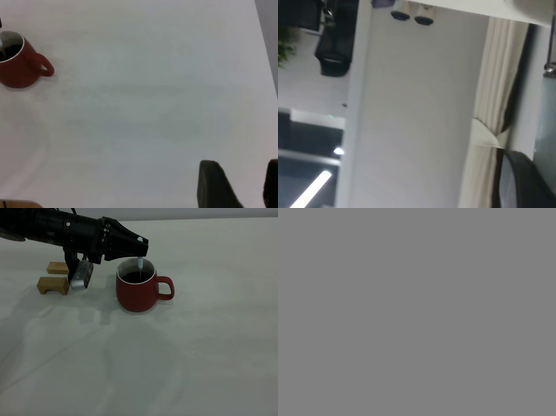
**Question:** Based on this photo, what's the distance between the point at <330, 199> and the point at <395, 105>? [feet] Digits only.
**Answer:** 8.3

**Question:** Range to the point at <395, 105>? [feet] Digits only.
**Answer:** 4.0

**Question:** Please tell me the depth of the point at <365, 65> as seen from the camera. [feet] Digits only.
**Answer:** 4.0

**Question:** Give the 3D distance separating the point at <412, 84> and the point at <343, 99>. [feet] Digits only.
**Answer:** 7.7

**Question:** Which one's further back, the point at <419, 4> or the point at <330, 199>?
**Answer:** point at <330, 199>

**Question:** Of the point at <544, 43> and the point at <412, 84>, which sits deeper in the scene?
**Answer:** point at <412, 84>

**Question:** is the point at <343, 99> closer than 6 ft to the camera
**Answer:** no

